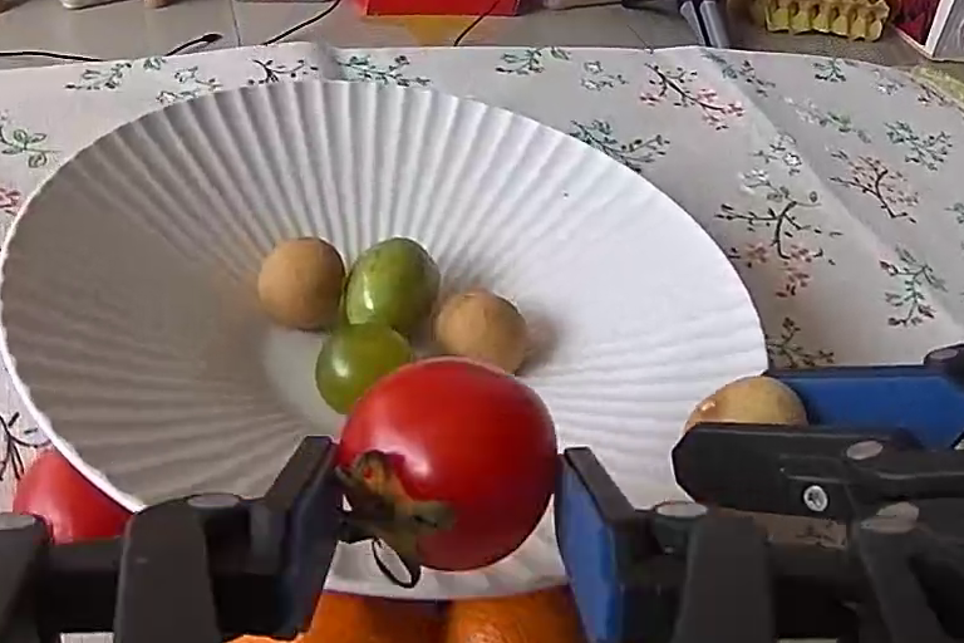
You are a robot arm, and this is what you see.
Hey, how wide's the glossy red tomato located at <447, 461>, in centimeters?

The glossy red tomato located at <447, 461>: about 3.5 centimeters.

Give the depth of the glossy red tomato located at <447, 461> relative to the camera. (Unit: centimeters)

Around 14.1 centimeters.

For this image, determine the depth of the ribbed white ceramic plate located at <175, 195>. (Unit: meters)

0.284 meters, roughly.

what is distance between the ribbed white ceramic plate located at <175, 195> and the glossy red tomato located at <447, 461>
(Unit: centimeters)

About 17.4 centimeters.

